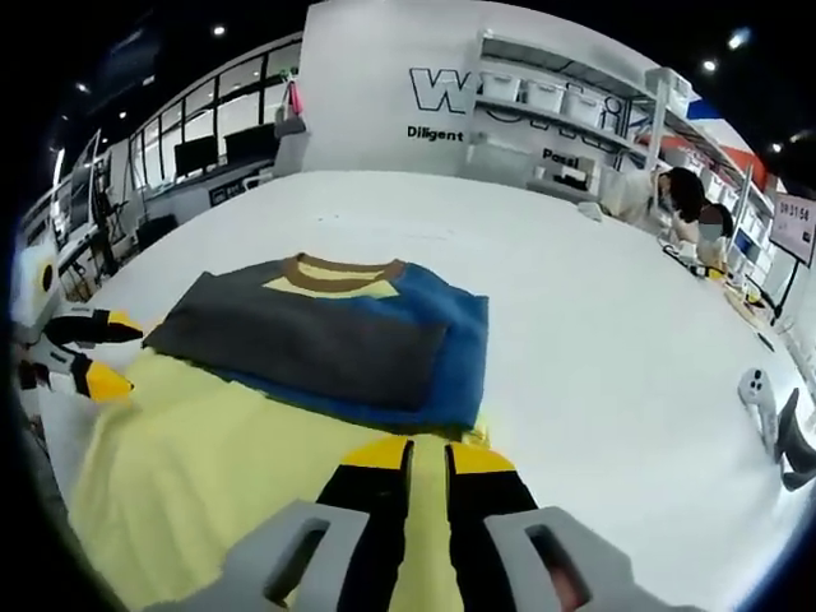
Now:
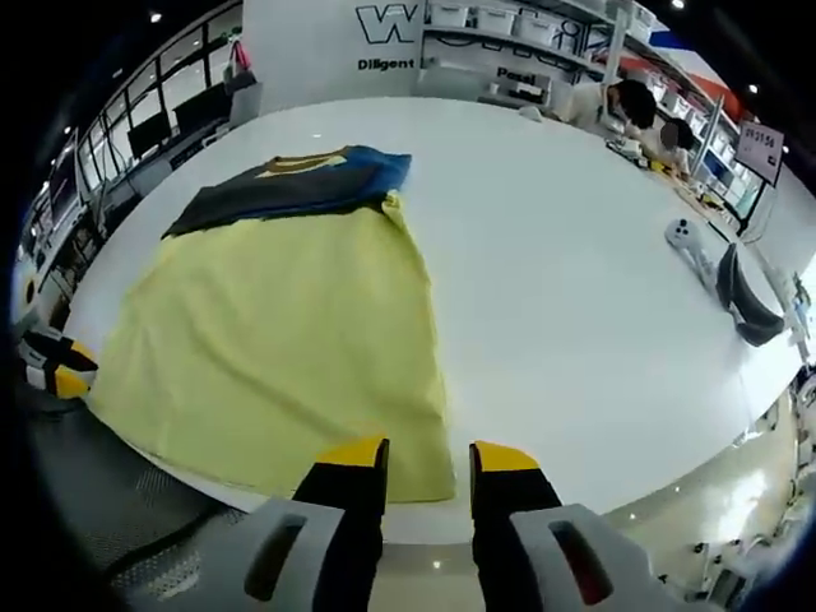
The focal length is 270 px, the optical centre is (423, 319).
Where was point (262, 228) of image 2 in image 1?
[263, 422]
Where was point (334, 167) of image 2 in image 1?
[380, 304]
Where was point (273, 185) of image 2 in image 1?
[286, 323]
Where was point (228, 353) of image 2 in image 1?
out of view
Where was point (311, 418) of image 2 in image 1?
out of view
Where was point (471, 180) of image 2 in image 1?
[571, 359]
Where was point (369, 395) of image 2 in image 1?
out of view
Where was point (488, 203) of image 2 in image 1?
[597, 413]
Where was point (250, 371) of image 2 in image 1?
out of view
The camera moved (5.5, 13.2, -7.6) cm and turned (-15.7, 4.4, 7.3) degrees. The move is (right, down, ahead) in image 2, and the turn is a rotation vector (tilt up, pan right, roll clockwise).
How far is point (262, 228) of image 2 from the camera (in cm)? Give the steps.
Match in image 1: (263, 422)
Lens distortion: too large to triangulate
Estimated depth ≈ 22.7 cm
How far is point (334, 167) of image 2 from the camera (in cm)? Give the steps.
Match in image 1: (380, 304)
Lens distortion: too large to triangulate
Estimated depth ≈ 29.9 cm
